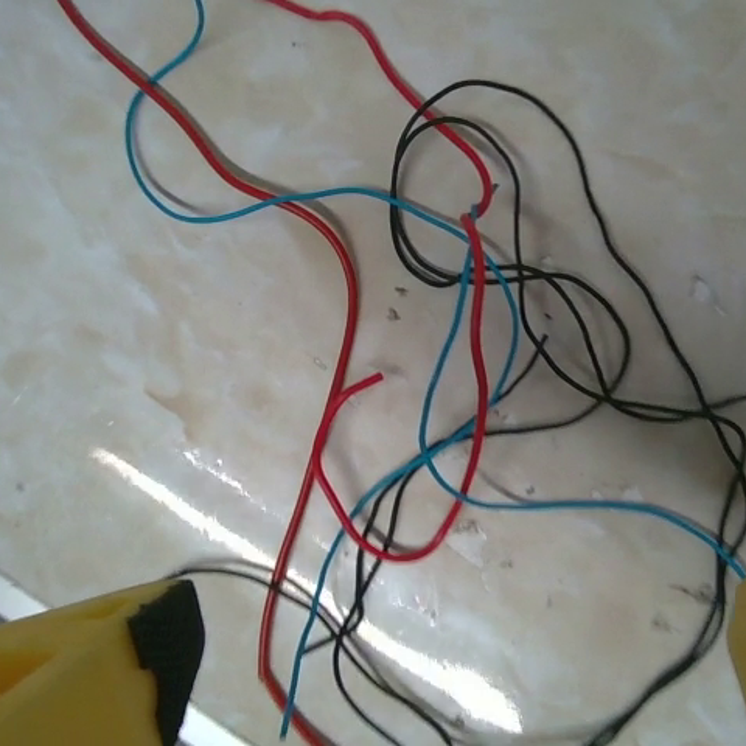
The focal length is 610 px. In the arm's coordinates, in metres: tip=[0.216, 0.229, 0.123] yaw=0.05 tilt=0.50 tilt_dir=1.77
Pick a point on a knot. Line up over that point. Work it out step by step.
Knot: pixel (474, 216)
Spot straight below the gripper: (489, 498)
Gap right in the picture ~ -0.003 m
Gap up in the picture ~ 0.092 m
Picture right, in the arm's axes = (cos(yaw), sin(yaw)) = (cos(0.05), sin(0.05)) = (0.999, 0.050)
Picture up, in the arm's axes = (-sin(yaw), cos(yaw)) = (-0.050, 0.999)
Move = gap right * picture right + gap up * picture up = -0.003 * (0.999, 0.050) + 0.092 * (-0.050, 0.999) = (-0.008, 0.092) m
Goal = tip + move = (0.216, 0.229) + (-0.008, 0.092) = (0.208, 0.321) m
Distance to move = sqrt((-0.008)**2 + 0.092**2) = 0.092 m
Lined up already (within 0.02 m)? 0.092 >= 0.02, so no
